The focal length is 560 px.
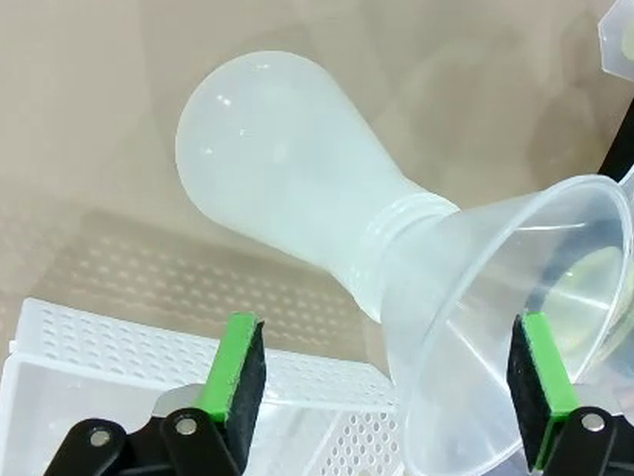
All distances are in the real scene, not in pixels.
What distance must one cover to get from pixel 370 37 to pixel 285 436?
0.308 metres

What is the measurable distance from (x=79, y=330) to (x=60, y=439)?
4.44 inches

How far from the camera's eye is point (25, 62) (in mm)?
248

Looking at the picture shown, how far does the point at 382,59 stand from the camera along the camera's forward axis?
1.084ft

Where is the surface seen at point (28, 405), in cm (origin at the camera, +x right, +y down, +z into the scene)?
(-19.2, 11.3, 32.5)

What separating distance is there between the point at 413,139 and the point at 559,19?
0.157 meters

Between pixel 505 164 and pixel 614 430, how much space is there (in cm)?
34.6

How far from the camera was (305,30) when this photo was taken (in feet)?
0.992

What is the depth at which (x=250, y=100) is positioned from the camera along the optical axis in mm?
301

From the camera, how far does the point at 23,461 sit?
339 millimetres

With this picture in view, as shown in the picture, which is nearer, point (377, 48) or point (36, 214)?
point (36, 214)

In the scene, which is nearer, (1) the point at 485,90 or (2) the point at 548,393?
(2) the point at 548,393

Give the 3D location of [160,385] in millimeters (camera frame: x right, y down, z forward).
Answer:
(-81, 77, 274)

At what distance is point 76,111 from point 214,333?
16.9 cm

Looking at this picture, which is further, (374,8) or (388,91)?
(388,91)

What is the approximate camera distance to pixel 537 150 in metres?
0.419

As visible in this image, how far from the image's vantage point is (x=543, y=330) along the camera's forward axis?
0.124 metres

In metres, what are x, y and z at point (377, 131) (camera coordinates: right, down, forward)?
(0.038, -0.068, 0.349)

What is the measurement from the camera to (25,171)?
27.0 centimetres

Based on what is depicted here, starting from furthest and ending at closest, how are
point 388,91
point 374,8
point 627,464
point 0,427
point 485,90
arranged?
point 485,90 > point 388,91 > point 374,8 > point 0,427 > point 627,464

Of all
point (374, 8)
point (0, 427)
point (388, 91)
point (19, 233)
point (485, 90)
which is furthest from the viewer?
point (485, 90)

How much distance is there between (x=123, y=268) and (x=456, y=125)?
9.42 inches

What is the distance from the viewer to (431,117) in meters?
0.362
